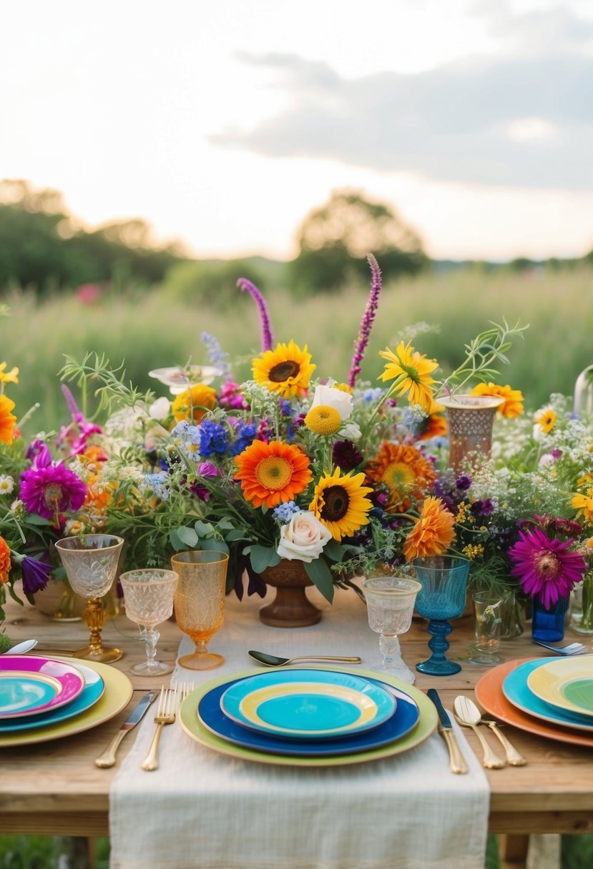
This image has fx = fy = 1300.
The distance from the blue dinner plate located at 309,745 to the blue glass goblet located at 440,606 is 0.37 meters.
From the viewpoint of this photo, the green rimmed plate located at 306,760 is 1.53 meters away.
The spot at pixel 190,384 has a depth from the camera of 2.23 meters.
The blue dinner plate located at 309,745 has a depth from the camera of 1.57 meters.
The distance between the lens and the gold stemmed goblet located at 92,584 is 1.86 meters.
